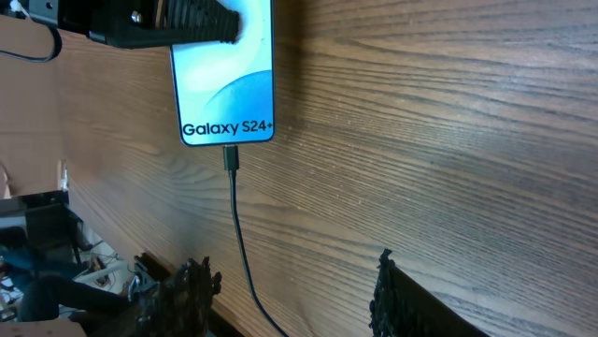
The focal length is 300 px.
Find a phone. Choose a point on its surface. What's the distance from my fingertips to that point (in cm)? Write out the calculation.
Where the fingertips would meet: at (295, 278), depth ≈ 9.5 cm
Phone: at (222, 74), depth ≈ 22.9 cm
Forward = object depth - fingertip depth = 22.9 - 9.5 = 13.4 cm
Right of the fingertips ≈ -5.5 cm
Down from the fingertips ≈ -10.5 cm
Straight-line distance = √(forward² + right² + down²) = √(13.4² + (-5.5)² + (-10.5)²) = 17.9 cm
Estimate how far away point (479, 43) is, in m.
0.197
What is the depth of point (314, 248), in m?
0.306
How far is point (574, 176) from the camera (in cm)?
17.8
